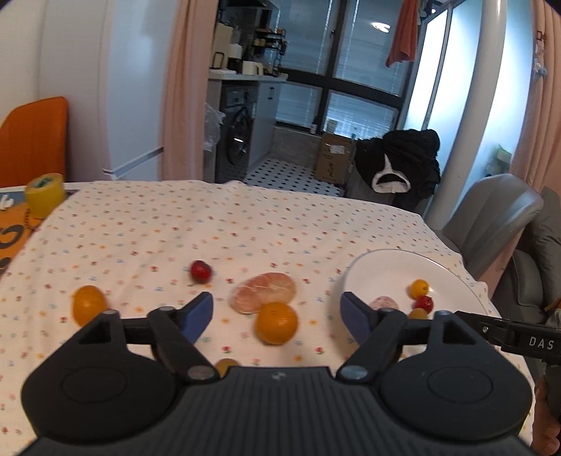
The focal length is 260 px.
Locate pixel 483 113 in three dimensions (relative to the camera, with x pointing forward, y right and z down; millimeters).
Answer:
(824, 946, -558)

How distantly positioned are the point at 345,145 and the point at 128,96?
6.584 feet

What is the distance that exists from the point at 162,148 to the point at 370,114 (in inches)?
85.69

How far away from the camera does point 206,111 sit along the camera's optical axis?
1247mm

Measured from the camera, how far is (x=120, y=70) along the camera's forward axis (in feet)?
2.043

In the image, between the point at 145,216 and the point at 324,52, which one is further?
the point at 324,52

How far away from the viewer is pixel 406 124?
2.083 m

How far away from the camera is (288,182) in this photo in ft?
7.626

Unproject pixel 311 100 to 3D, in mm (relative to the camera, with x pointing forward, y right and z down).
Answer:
(2481, 349, -1415)

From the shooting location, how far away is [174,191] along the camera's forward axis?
428 mm

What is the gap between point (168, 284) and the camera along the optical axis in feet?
0.848

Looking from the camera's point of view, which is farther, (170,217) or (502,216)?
(502,216)

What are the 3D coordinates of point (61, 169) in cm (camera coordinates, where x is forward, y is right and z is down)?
(65.2, -75.0, -22.4)

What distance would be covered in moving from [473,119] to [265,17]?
7.702 ft

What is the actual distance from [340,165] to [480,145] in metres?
1.512

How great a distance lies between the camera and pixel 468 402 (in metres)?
0.038

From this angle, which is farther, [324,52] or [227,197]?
[324,52]

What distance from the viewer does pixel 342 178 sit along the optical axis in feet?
7.880

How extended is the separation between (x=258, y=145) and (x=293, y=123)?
0.606m

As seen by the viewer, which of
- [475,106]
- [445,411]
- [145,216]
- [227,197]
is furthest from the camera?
[475,106]

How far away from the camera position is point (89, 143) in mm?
713

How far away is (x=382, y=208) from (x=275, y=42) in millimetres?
2484

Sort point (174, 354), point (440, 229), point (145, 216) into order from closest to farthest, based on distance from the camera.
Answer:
point (174, 354)
point (145, 216)
point (440, 229)
